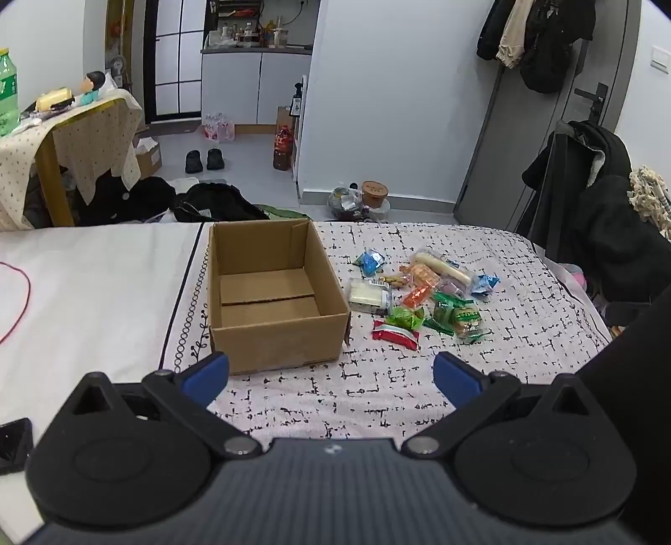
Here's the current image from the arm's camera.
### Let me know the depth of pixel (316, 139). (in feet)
about 4.8ft

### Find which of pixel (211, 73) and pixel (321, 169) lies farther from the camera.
pixel (211, 73)

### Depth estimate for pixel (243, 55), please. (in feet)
about 6.3ft

